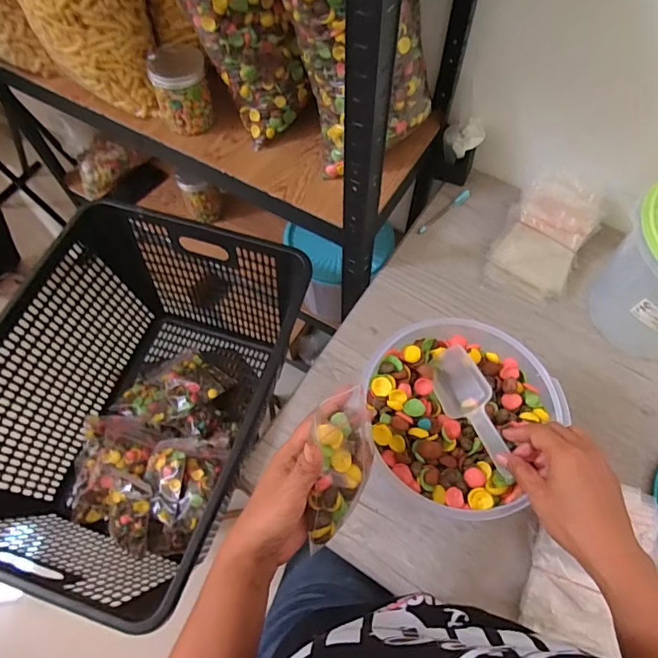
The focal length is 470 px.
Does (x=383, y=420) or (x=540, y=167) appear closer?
(x=383, y=420)

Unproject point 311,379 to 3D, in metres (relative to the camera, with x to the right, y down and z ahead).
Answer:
(-0.026, 0.075, 0.707)

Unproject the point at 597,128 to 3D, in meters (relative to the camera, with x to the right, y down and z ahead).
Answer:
(0.403, -0.301, 0.707)

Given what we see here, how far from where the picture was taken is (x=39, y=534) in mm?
746

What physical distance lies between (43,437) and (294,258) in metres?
0.555

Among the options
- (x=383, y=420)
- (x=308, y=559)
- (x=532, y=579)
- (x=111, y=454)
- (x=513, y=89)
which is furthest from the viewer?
(x=111, y=454)

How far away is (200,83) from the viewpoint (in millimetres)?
741

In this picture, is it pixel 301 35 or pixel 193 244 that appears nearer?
pixel 301 35

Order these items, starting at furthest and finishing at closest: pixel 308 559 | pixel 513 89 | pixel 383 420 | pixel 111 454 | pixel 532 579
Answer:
1. pixel 111 454
2. pixel 513 89
3. pixel 308 559
4. pixel 532 579
5. pixel 383 420

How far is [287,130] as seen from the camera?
79.2 cm

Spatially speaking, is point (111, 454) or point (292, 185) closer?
point (292, 185)

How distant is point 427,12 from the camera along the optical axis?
0.697 m

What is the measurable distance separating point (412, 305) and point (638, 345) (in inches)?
13.49

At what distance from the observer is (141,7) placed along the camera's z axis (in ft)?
2.354

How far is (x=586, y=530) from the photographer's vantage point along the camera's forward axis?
36.9 cm

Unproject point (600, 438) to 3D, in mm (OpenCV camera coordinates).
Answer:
(383, 154, 665)

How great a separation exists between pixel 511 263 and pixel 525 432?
0.385m

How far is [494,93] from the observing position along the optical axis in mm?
741

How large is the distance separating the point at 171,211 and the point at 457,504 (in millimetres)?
1011

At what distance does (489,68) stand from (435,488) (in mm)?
625

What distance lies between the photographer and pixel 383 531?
60.7 centimetres

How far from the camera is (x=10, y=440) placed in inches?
30.62

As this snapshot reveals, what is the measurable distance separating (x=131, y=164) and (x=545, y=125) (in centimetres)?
97.2
